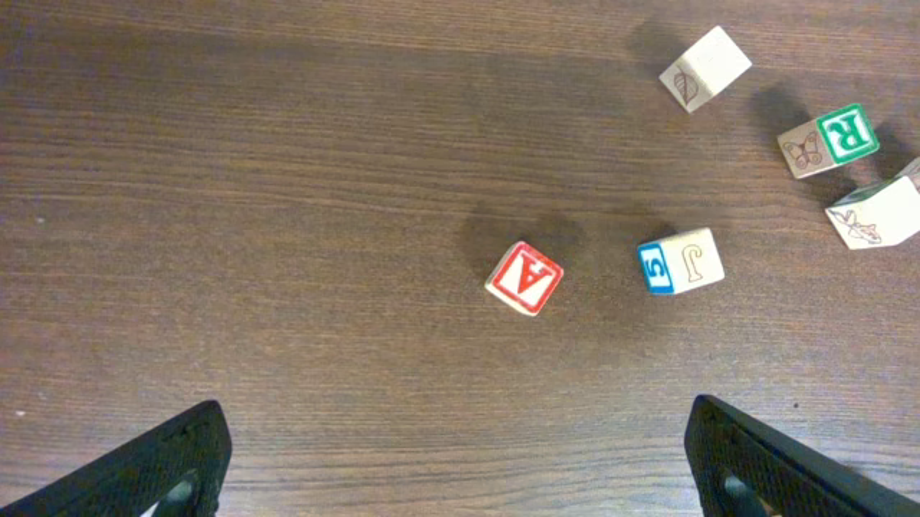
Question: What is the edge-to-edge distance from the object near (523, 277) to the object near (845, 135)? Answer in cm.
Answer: 16.9

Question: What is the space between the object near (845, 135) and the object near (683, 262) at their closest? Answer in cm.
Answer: 8.4

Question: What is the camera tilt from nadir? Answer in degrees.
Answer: 6

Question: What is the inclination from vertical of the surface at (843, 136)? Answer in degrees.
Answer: 87

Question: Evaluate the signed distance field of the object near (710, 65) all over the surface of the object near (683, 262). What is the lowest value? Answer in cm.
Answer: 7.7

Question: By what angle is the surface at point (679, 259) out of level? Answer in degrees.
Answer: 3

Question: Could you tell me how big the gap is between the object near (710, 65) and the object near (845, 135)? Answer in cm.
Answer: 4.8

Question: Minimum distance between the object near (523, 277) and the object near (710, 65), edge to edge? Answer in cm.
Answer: 13.4

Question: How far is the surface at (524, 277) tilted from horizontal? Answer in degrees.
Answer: 1

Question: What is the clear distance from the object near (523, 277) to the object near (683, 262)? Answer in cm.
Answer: 5.4

